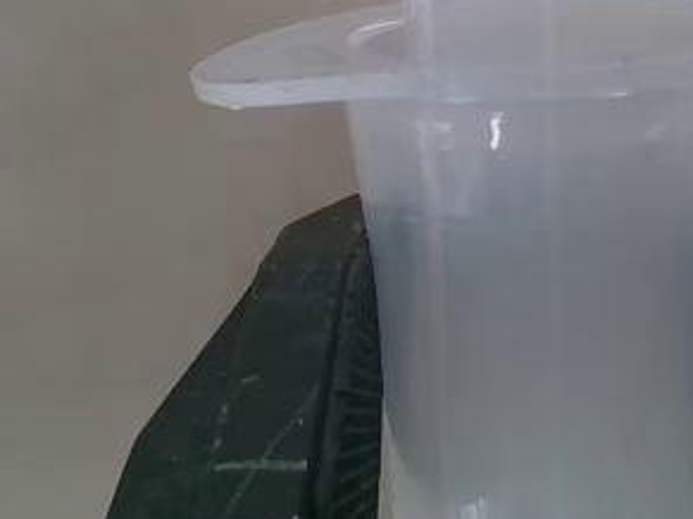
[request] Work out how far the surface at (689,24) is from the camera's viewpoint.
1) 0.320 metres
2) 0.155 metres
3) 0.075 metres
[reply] 3
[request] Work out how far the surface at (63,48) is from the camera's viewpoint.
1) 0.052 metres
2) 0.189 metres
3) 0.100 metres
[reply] 3
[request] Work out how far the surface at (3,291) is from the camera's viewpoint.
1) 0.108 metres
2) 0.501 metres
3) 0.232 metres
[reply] 1
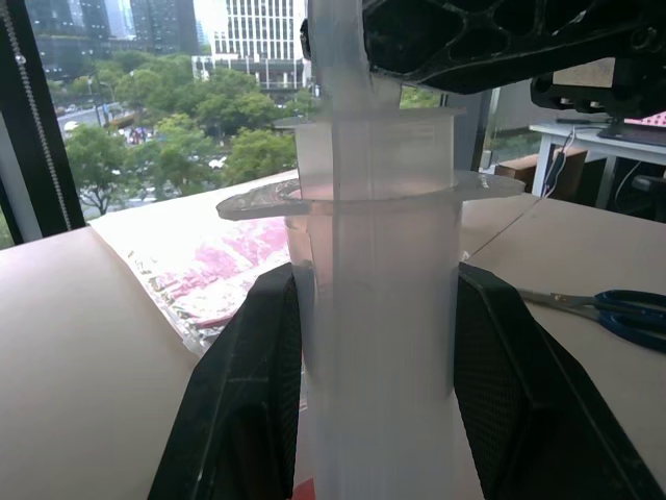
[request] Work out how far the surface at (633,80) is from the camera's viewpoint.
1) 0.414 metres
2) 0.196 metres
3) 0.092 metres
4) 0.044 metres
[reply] 3
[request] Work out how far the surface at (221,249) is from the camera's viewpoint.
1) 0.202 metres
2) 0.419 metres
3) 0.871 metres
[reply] 2
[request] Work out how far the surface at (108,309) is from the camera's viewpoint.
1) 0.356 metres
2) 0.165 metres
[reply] 1
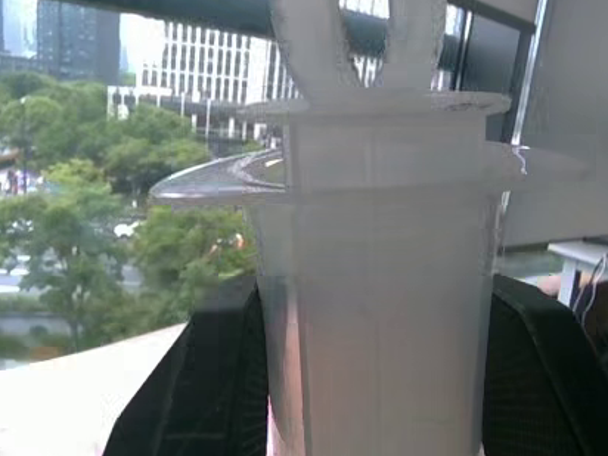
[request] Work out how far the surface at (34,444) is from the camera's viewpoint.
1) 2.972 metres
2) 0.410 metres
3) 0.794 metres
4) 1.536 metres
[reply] 2
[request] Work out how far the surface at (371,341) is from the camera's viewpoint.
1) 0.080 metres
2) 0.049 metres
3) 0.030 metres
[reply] 1
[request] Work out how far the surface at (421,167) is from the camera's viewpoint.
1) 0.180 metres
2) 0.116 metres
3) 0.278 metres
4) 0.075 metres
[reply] 4
